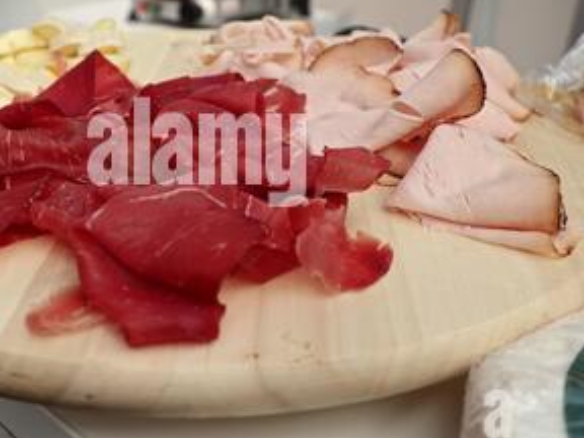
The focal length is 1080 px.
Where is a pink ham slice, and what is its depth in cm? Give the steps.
Position in the image: (485, 193)
Edges: (412, 165), (572, 234)
Size in the image = √((572 − 412)² + (234 − 165)²) = 174 px
True size ≈ 10.1 cm
Depth = focal length × true size ÷ size in the image = 1080 × 10.1 ÷ 174 = 62.7 cm
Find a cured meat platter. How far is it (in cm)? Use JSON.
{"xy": [256, 323], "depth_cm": 55.7}
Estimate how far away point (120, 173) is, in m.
0.648
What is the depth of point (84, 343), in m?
0.544
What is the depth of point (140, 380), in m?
0.527
